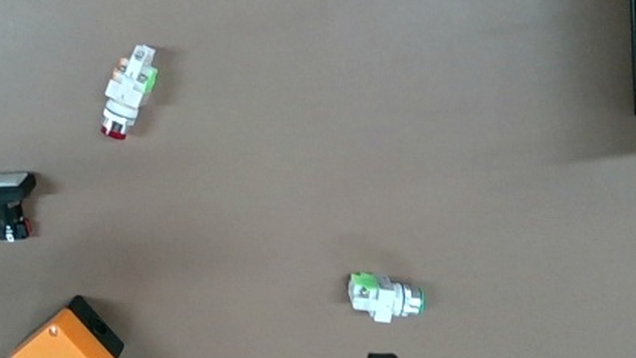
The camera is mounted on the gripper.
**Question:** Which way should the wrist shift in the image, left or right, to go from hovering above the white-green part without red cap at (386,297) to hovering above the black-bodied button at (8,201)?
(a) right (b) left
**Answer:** (b) left

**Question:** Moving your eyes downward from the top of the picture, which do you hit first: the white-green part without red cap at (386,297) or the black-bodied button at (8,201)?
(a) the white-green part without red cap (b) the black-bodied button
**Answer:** (b) the black-bodied button

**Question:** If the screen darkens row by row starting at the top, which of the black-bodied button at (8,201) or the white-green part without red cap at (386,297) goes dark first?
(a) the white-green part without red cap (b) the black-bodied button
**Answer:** (b) the black-bodied button

